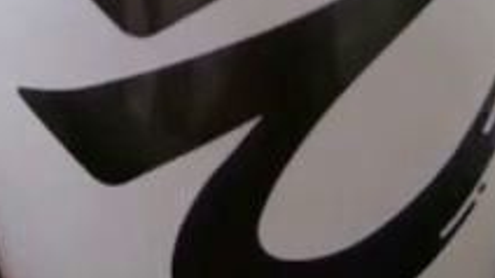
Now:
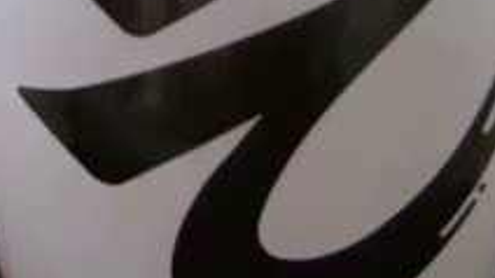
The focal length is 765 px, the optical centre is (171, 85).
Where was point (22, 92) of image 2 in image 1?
on the gripper
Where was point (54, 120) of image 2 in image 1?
on the gripper
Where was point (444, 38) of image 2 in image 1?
on the gripper
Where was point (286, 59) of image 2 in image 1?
on the gripper
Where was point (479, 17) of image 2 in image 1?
on the gripper
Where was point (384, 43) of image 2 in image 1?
on the gripper
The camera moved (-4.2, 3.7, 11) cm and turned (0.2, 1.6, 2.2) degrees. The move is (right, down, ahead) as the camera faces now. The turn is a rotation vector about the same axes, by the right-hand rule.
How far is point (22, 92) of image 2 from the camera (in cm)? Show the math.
Same point in image 1: it moves with the camera, so can't triangulate
Depth by eye ≈ 6.8 cm
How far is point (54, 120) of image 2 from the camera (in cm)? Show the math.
Same point in image 1: it moves with the camera, so can't triangulate
Depth by eye ≈ 6.8 cm
